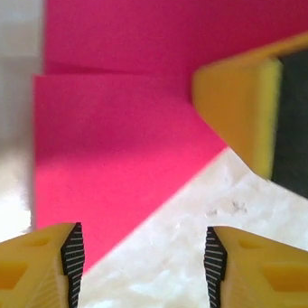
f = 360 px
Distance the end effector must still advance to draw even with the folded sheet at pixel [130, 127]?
~5.6 cm
